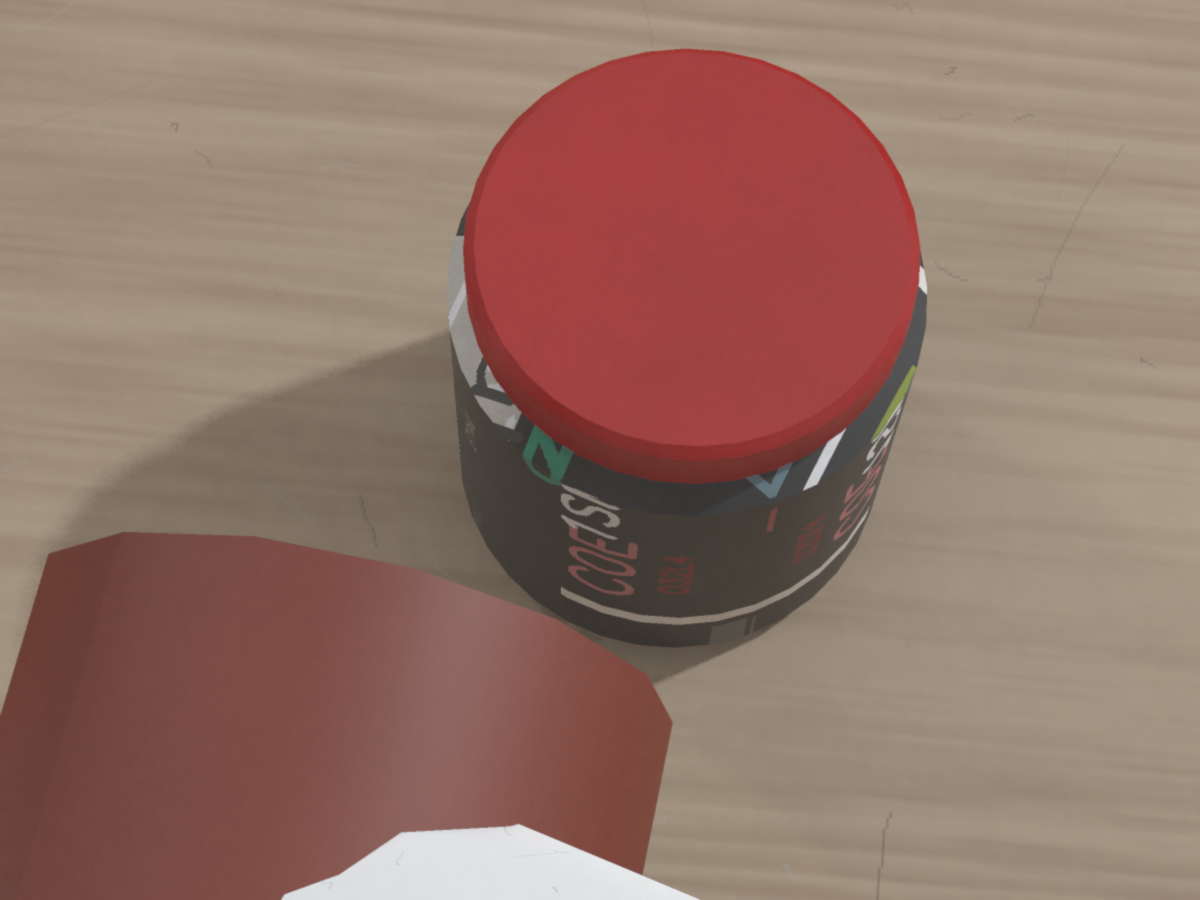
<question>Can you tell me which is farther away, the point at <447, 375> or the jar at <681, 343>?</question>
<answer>the point at <447, 375></answer>
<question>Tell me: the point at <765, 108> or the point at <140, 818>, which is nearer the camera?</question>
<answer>the point at <140, 818></answer>
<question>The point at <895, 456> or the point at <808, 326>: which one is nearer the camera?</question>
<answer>the point at <808, 326></answer>
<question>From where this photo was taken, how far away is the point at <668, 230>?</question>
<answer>roughly 19.0 inches</answer>
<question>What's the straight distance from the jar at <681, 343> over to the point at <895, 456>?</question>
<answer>roughly 4.6 inches</answer>
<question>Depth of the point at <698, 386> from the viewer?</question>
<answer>roughly 18.5 inches</answer>
